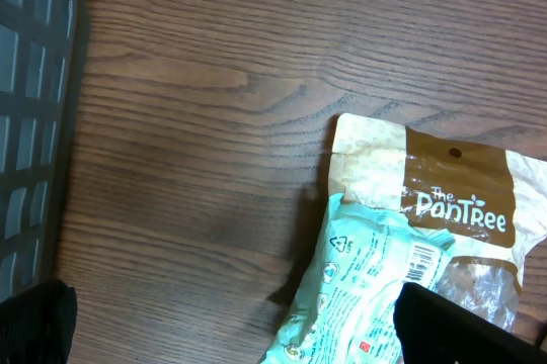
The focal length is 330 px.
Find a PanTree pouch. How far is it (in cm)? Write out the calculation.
Pixel: (466, 187)
Endpoints: (329, 182), (531, 247)
Apparent size = √((531 - 329)² + (247 - 182)²) = 212 px
Real size ≈ 12.8 cm
Distance = focal length × real size / apparent size = 330 × 12.8 / 212 = 19.9 cm
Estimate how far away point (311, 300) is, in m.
0.191
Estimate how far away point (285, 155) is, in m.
0.229
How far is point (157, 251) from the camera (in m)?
0.244
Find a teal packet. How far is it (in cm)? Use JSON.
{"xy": [374, 254], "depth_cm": 18.0}
